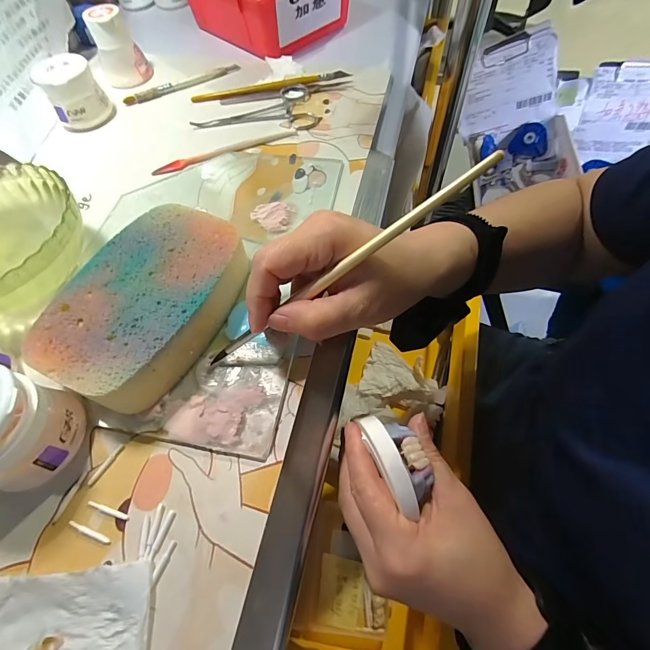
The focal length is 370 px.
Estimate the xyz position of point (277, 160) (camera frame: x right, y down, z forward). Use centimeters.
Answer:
(-4.3, -14.9, 33.1)

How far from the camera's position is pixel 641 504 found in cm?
17.0

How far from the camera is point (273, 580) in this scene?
0.181m

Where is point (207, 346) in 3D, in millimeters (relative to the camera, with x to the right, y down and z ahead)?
(-76, 14, 237)

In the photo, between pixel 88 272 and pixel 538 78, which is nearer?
pixel 88 272

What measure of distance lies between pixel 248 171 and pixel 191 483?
257 mm

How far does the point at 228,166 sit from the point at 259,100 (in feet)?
0.372

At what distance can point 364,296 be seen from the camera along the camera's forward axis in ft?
0.632

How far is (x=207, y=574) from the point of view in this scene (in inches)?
6.95

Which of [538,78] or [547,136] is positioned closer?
[538,78]

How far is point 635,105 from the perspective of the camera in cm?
63.3

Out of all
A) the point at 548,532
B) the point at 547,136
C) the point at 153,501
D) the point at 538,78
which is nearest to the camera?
the point at 153,501

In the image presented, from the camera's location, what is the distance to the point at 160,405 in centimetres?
21.7

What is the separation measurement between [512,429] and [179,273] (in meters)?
0.330

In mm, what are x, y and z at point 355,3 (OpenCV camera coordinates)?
(42, -448, 509)

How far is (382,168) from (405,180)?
0.157 metres

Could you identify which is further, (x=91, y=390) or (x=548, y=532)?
(x=548, y=532)

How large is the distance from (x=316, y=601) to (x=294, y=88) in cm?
49.9

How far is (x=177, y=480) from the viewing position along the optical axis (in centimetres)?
19.9

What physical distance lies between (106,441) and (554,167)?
2.433 ft

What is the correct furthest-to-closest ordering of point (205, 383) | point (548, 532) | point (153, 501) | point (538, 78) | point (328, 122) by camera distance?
point (538, 78)
point (328, 122)
point (548, 532)
point (205, 383)
point (153, 501)

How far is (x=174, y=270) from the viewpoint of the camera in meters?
0.227

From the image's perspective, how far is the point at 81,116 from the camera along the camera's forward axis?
365 millimetres
